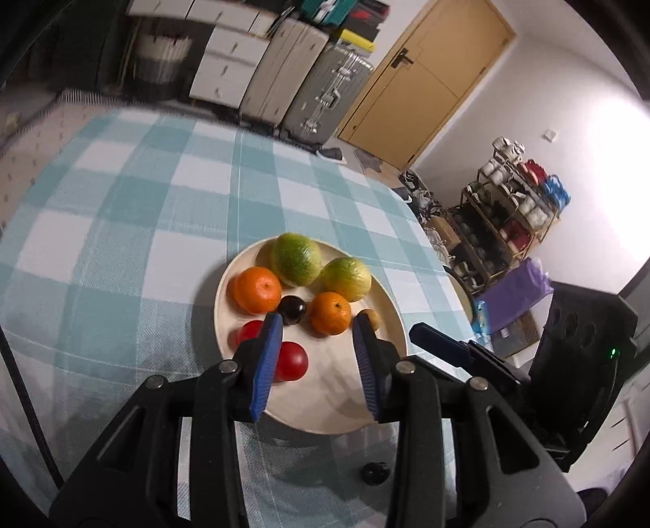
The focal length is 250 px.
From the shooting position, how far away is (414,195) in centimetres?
238.4

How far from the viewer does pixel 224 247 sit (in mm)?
270

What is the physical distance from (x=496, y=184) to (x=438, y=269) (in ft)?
5.327

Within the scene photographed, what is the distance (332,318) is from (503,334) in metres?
1.916

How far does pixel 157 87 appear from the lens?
1.070m

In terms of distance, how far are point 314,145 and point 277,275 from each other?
183.5 centimetres

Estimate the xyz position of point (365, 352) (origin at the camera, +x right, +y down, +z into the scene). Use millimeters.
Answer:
(18, 39, 92)

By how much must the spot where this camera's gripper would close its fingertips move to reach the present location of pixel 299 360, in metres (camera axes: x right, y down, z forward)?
(-0.016, 0.054, 0.065)

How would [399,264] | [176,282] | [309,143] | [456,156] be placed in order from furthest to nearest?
1. [456,156]
2. [309,143]
3. [399,264]
4. [176,282]

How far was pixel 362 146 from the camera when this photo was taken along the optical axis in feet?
8.737

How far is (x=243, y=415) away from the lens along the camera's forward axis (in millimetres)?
60

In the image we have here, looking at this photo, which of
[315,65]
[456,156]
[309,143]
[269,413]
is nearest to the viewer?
[269,413]

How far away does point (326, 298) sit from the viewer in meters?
0.249

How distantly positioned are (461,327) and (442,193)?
2569mm

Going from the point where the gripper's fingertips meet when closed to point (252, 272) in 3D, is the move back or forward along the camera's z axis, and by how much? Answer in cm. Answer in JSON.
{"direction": "forward", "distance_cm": 9.1}

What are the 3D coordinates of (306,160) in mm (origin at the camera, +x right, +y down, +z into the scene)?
(-26, -203, 512)

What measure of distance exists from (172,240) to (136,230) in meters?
0.045

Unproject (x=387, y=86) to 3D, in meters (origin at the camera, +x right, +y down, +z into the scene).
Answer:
(0.695, -1.711, 2.063)

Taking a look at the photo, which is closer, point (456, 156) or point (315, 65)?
point (315, 65)

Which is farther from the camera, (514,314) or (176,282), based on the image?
(514,314)

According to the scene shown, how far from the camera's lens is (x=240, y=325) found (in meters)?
0.218

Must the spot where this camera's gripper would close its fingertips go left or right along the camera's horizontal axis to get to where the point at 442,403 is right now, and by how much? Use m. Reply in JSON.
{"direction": "right", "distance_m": 0.040}

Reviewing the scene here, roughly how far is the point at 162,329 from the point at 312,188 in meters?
0.350

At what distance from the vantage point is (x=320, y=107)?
5.187 ft

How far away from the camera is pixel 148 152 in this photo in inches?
11.44

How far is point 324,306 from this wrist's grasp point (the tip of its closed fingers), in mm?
115

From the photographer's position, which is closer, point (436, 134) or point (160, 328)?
point (160, 328)
